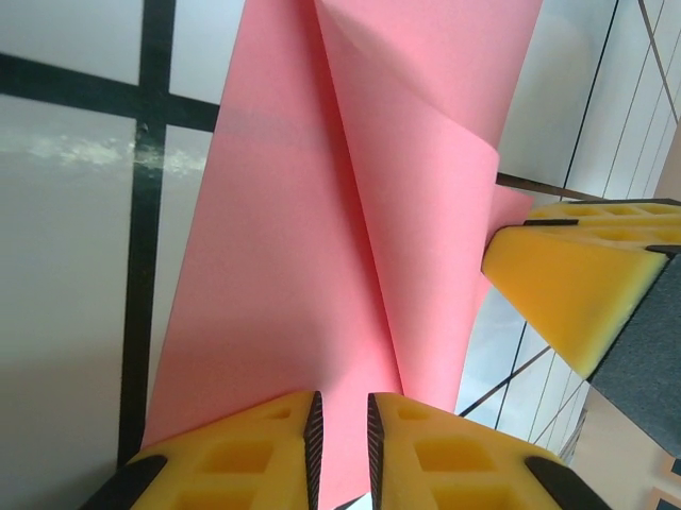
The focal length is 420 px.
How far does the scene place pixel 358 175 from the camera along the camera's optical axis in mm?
82

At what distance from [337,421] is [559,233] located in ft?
0.253

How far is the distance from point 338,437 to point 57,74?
9.8 cm

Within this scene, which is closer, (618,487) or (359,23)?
(359,23)

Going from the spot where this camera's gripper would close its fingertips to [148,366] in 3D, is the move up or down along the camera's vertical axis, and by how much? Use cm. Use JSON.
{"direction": "up", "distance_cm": 1.8}

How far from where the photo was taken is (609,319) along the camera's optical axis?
98mm

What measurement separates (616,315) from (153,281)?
99mm

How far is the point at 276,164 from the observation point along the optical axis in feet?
0.232

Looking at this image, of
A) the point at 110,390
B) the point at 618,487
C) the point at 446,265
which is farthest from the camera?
the point at 618,487

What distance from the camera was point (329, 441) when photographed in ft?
0.349

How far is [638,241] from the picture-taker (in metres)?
0.104

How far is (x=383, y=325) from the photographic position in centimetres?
11.1

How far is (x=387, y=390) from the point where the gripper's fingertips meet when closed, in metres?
0.031

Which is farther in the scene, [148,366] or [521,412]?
[521,412]

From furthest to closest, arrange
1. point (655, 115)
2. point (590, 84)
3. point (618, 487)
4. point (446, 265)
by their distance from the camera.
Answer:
point (618, 487)
point (655, 115)
point (590, 84)
point (446, 265)

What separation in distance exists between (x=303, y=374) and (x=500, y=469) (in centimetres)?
4.4

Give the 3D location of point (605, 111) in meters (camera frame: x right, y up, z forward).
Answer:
(0.142, 0.078, 0.221)

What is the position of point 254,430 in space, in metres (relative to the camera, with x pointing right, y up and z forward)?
(-0.014, -0.030, 0.072)

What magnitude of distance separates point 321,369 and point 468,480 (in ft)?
0.145

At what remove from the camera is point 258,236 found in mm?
72

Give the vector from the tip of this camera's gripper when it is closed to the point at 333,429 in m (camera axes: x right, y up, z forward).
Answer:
(-0.003, -0.010, 0.013)

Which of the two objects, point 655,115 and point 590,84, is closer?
point 590,84

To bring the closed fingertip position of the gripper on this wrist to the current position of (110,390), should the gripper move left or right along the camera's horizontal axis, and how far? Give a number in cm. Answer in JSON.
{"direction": "left", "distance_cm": 3.4}

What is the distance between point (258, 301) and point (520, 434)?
280 mm

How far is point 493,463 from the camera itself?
6.3 centimetres

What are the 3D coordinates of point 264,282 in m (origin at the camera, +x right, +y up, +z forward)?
(-0.013, -0.004, 0.076)

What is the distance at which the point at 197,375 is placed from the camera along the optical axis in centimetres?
7.1
